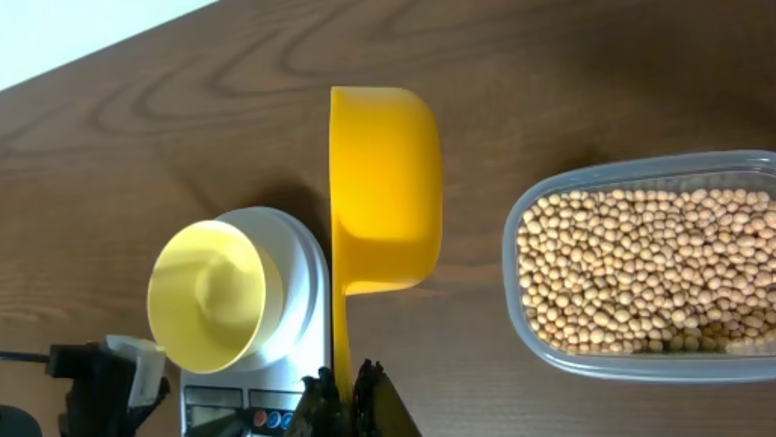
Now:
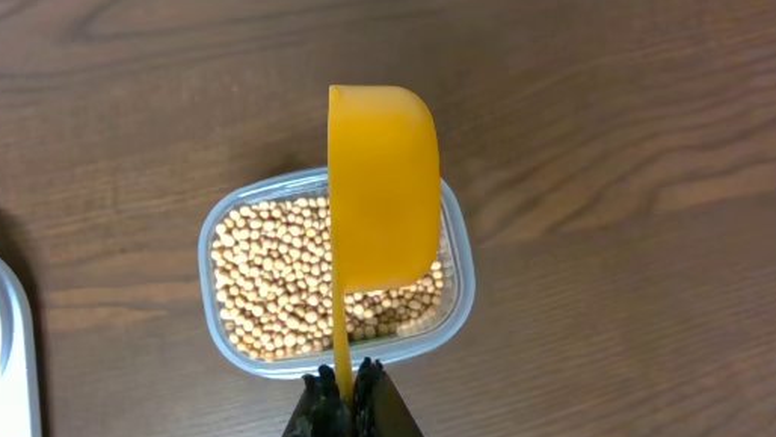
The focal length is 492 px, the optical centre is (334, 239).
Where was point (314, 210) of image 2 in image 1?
[631, 204]
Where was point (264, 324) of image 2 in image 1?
[569, 316]
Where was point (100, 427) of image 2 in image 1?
hidden
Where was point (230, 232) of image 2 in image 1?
[537, 219]
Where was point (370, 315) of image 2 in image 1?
[693, 325]
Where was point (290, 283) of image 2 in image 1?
[599, 278]
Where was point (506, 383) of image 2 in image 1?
out of view
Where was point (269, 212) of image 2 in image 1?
[580, 202]
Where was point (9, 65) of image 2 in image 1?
[323, 65]
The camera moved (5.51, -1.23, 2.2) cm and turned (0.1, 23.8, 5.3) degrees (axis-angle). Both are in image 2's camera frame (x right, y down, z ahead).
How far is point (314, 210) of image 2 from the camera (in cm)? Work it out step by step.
In image 1: (631, 204)
Lens distortion: small
Corrected for the turn = (631, 204) rotated by (-0.1, -23.8, -5.3) degrees = (394, 195)
Shift in x = 394 - 314 = 80 px
Pixels from centre = 394 - 334 = 60 px
Depth = (focal length * move right - pixels from centre * move ahead) / shift = (492 * 5.51 - 60 * 2.2) / 80 = (2710.92 - 132) / 80 = 2578.92 / 80 = 32.2 cm
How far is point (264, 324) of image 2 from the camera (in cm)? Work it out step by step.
In image 1: (569, 316)
Lens distortion: small
Corrected for the turn = (569, 316) rotated by (-0.1, -23.8, -5.3) degrees = (354, 298)
Shift in x = 354 - 264 = 90 px
Pixels from centre = 354 - 334 = 20 px
Depth = (focal length * move right - pixels from centre * move ahead) / shift = (492 * 5.51 - 20 * 2.2) / 90 = (2710.92 - 44) / 90 = 2666.92 / 90 = 29.6 cm
